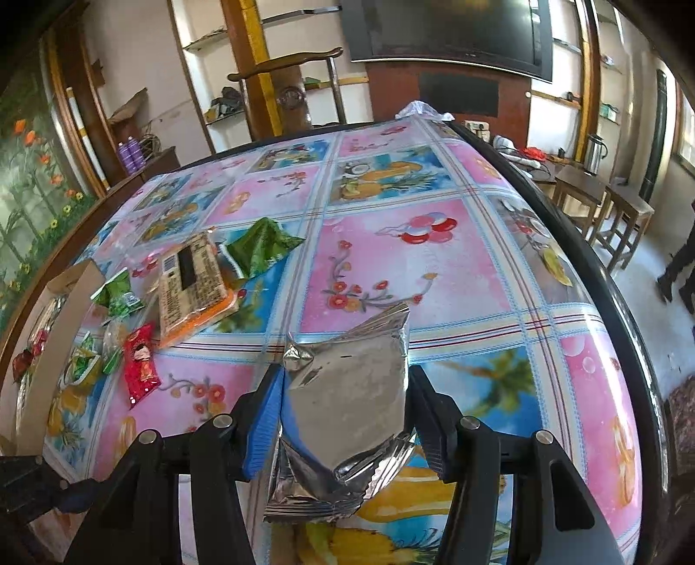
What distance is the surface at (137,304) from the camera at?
about 19.5 cm

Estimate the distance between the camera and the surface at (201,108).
about 99.1 cm

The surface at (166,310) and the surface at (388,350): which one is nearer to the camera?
the surface at (388,350)

